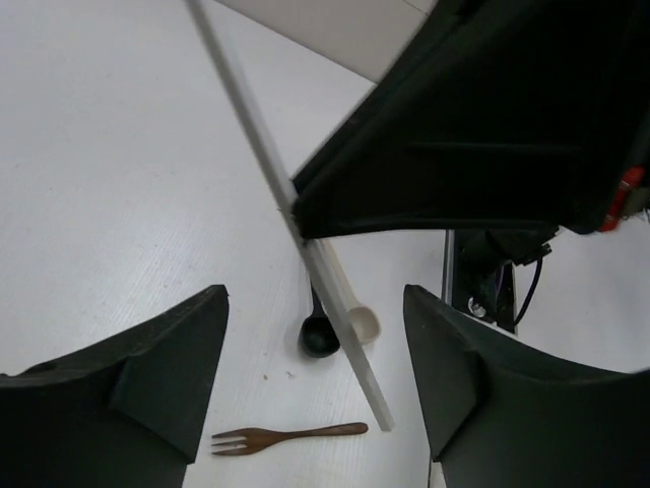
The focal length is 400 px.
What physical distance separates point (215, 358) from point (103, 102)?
1.611 ft

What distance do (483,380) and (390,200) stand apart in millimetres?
54

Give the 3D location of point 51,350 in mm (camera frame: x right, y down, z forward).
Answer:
(-251, 91, 356)

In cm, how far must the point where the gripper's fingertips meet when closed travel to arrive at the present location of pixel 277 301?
31.9

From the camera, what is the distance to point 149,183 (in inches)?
18.48

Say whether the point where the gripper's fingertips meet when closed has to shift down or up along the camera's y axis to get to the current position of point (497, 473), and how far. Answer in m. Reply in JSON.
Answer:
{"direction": "down", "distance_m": 0.024}

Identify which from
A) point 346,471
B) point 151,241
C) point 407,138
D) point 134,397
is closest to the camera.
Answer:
point 134,397

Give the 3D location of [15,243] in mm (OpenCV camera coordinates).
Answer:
(-306, -6, 385)

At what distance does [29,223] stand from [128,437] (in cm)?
42.1

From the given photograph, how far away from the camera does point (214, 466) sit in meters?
0.362

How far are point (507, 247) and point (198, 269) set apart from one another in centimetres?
38.4

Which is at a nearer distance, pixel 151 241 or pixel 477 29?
pixel 477 29

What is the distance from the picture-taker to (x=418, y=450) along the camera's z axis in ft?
1.452

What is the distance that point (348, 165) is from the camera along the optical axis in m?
0.100

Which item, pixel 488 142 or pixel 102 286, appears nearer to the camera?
pixel 488 142

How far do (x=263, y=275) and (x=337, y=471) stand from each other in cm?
22.4

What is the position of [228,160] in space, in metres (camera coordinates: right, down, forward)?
(-0.133, -0.119, 0.527)

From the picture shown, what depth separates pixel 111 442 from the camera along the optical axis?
0.230 ft

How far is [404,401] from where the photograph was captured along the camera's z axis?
464mm

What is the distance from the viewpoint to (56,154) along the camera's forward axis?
0.442m

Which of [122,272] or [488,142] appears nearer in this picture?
[488,142]

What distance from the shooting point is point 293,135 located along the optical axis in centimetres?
59.3

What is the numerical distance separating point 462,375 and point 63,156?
50.5 centimetres

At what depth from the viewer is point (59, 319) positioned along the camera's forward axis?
1.212ft

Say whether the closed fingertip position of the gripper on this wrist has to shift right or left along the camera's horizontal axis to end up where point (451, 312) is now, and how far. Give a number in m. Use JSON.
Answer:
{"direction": "right", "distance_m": 0.040}

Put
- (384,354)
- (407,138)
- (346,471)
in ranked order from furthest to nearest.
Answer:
(384,354) > (346,471) > (407,138)

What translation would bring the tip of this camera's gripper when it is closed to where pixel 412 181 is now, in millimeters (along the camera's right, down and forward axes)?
(29, -35, -42)
